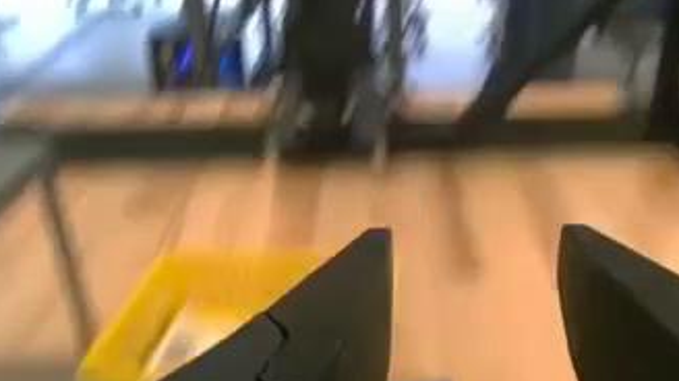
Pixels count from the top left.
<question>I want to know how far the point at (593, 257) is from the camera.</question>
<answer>4 in.</answer>
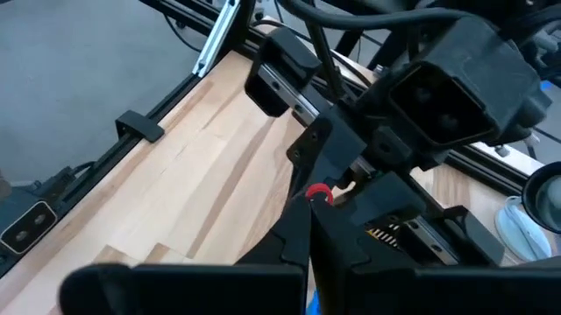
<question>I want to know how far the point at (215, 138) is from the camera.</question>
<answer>17 in.</answer>
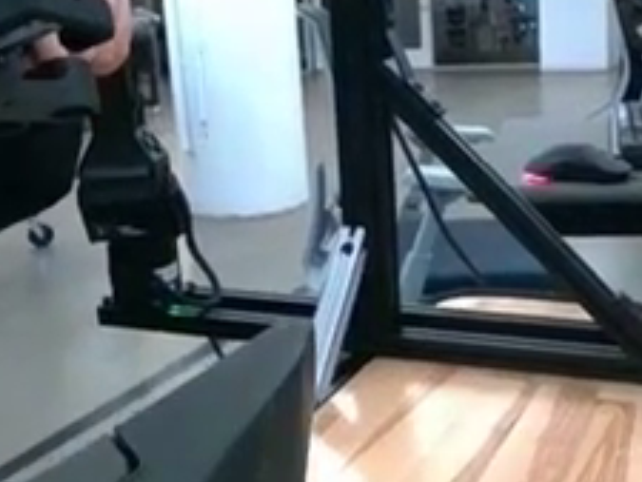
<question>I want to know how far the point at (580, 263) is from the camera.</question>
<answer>26 in.</answer>
